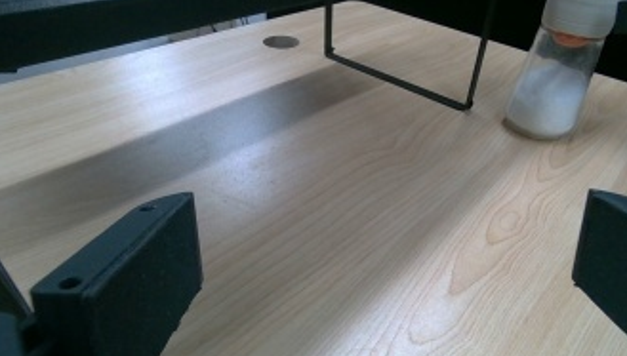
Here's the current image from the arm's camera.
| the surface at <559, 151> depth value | 43.4 cm |
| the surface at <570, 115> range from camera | 41.3 cm |
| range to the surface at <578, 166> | 41.1 cm |
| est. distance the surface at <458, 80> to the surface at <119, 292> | 57.7 cm |
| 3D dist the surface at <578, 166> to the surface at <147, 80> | 49.6 cm |
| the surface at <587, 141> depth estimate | 45.3 cm |
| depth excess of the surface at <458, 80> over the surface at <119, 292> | 50.1 cm |
